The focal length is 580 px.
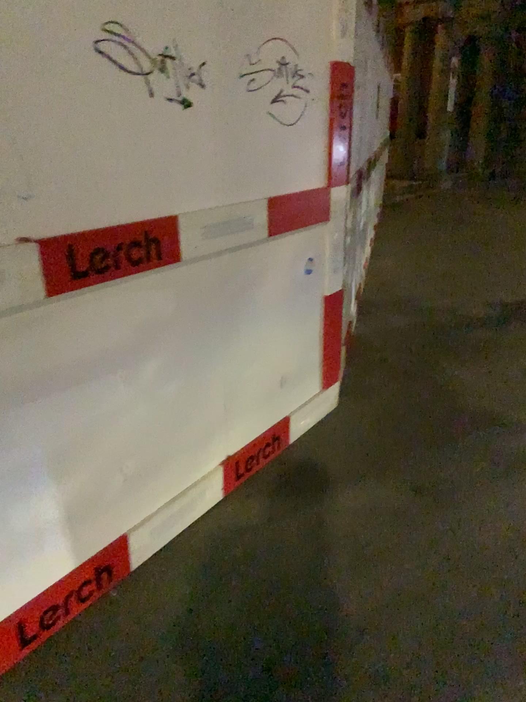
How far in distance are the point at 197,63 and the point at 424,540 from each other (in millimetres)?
1352

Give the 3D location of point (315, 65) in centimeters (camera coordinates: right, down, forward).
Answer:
(21, -109, 228)

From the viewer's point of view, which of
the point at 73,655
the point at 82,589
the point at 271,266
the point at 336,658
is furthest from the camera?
the point at 336,658

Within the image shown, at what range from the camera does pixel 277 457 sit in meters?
1.30

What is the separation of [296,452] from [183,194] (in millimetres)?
728

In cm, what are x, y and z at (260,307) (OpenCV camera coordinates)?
(0, -8, 131)

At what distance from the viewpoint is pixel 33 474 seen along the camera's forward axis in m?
1.23

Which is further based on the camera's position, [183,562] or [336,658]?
[336,658]

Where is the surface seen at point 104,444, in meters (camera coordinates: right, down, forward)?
(-0.34, 0.22, 1.24)

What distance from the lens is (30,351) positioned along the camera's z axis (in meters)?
1.50

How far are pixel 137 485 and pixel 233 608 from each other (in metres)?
0.32

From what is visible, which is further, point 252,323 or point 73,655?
point 73,655

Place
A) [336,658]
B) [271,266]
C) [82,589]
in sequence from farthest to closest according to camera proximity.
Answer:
[336,658] > [271,266] > [82,589]

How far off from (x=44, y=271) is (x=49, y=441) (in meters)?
0.48

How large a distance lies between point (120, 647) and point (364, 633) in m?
0.66

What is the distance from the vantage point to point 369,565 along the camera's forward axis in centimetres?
165

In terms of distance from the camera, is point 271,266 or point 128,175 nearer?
point 271,266

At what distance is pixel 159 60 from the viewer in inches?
51.7

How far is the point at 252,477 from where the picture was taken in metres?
1.30

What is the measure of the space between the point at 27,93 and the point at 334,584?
1479 millimetres

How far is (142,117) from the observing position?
1.67 m

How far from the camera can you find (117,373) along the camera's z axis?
1.32 m

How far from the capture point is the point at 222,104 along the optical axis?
1.57 metres
